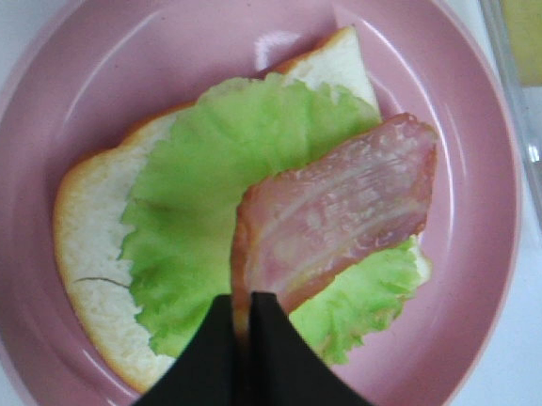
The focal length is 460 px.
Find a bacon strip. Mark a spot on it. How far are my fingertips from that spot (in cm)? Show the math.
Where the fingertips would meet: pixel (241, 327), depth ≈ 12.1 cm
Bacon strip: pixel (313, 220), depth ≈ 14.3 cm
Forward = object depth - fingertip depth = 14.3 - 12.1 = 2.2 cm
Right of the fingertips ≈ 2.2 cm
Down from the fingertips ≈ -2.7 cm
Straight-line distance = √(forward² + right² + down²) = √(2.2² + 2.2² + (-2.7)²) = 4.1 cm
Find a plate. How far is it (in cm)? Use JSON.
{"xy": [106, 66], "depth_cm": 16.2}
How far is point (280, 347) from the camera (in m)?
0.089
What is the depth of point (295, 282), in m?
0.140
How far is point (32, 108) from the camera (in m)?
0.150
